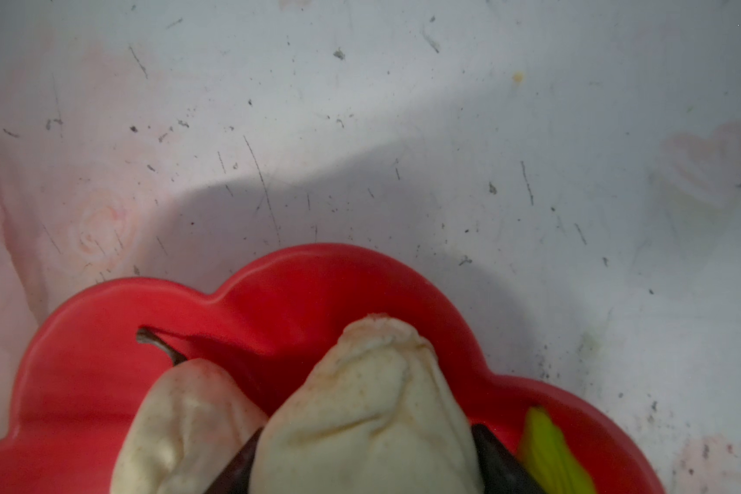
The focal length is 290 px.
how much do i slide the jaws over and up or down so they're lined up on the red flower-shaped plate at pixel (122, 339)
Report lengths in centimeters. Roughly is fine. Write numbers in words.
Nine centimetres left, two centimetres up.
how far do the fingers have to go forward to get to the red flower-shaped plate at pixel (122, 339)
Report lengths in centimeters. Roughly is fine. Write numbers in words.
Two centimetres.
